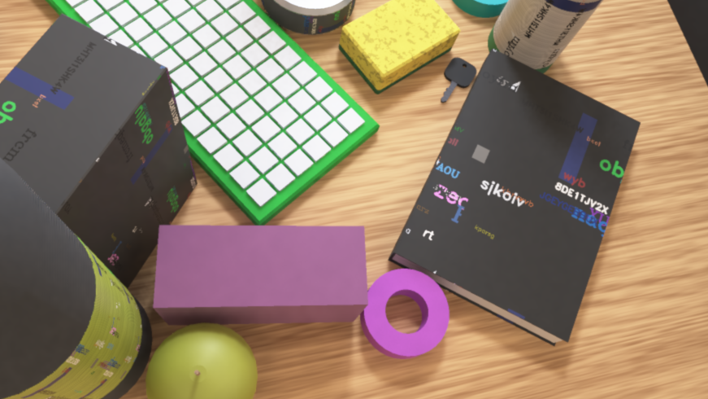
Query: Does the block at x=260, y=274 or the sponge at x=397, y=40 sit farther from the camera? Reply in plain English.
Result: Of the pair the block at x=260, y=274 and the sponge at x=397, y=40, the one farther out is the sponge.
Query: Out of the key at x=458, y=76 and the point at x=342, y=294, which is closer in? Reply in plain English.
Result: Looking at the key at x=458, y=76 and the point at x=342, y=294, what sits nearer the lens is the point at x=342, y=294.
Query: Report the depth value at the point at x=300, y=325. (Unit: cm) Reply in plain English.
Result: Looking through the camera, the point at x=300, y=325 is about 43.7 centimeters away.
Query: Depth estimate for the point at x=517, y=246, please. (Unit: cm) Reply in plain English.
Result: The depth at the point at x=517, y=246 is 46.0 centimeters.
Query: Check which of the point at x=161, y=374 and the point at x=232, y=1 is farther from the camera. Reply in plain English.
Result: Of the point at x=161, y=374 and the point at x=232, y=1, the one farther from the camera is the point at x=232, y=1.
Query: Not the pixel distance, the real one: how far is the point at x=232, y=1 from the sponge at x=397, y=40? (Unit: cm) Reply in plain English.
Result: In the real scene, the point at x=232, y=1 and the sponge at x=397, y=40 are separated by 14.4 centimeters, point to point.
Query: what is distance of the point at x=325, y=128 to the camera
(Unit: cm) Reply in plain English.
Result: In camera coordinates, the point at x=325, y=128 has a depth of 47.8 centimeters.
